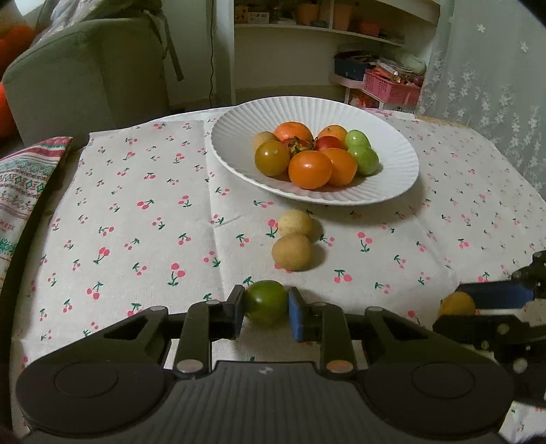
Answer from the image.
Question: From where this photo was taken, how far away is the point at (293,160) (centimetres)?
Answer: 18.4

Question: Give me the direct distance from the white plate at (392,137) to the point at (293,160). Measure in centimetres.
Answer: 15.0

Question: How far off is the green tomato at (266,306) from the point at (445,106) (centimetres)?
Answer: 111.8

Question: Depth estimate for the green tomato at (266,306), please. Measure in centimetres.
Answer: 13.7

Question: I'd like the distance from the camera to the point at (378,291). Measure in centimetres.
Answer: 16.9

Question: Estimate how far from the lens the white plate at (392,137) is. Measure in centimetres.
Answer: 24.8

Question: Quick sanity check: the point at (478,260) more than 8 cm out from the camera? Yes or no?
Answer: Yes

